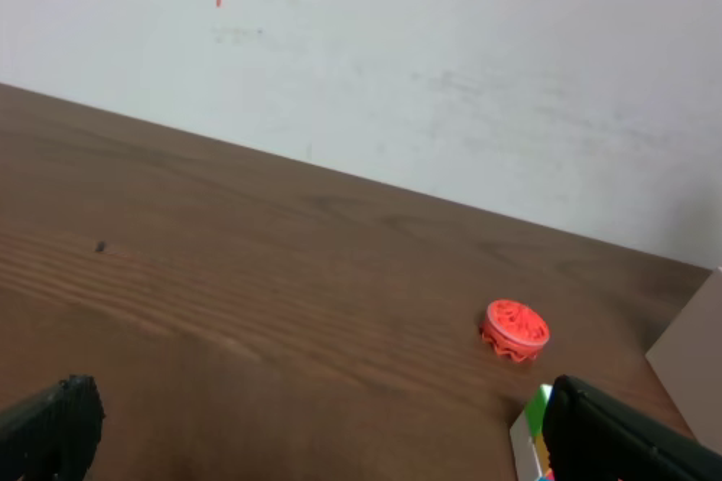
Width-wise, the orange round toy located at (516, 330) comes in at 5 centimeters.
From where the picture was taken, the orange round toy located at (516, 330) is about 38 centimeters away.
